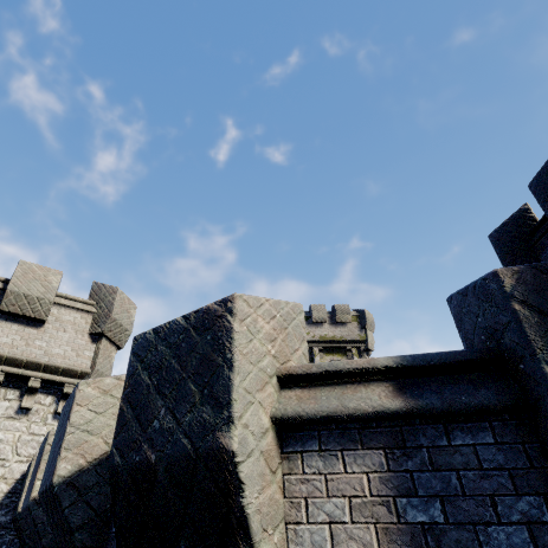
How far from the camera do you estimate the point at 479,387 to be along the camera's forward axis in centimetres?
290

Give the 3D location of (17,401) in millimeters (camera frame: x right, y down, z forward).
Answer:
(-7597, 3803, 10353)

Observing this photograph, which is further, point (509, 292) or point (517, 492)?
point (509, 292)

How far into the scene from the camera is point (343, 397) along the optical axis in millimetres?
3002

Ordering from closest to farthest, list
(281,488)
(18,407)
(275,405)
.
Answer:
1. (281,488)
2. (275,405)
3. (18,407)

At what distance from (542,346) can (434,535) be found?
138cm

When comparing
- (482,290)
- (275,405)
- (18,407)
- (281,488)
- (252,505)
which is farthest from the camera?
(18,407)

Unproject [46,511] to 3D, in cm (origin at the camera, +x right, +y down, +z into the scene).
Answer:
(-309, 323, 477)

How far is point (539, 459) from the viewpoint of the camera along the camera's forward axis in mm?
2624

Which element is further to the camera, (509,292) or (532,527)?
(509,292)

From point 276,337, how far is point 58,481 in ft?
10.6

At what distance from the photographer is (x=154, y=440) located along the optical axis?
2851 mm

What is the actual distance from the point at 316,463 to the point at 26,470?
34.2 ft

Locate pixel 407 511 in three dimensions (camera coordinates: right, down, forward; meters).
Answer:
(0.85, 1.56, 2.55)

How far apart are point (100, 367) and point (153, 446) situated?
10.3m

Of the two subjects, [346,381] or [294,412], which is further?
[346,381]

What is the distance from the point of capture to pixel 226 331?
301 centimetres

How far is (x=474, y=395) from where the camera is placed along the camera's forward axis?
2.82m

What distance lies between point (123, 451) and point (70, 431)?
2.09 metres

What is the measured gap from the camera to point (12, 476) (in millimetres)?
9428

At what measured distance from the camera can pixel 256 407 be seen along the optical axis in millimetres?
2811

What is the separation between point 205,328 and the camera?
317 cm

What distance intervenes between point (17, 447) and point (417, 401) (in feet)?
37.7
